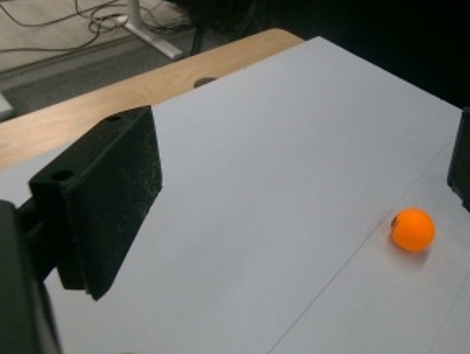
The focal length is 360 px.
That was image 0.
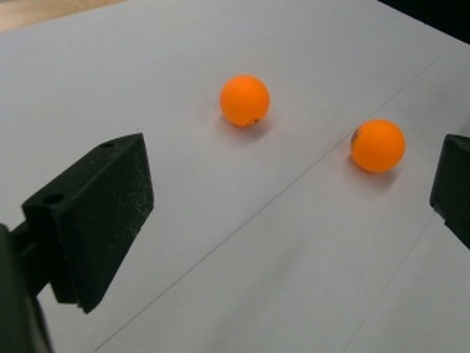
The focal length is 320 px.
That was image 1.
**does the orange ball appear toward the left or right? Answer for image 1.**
right

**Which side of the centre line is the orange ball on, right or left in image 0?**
right

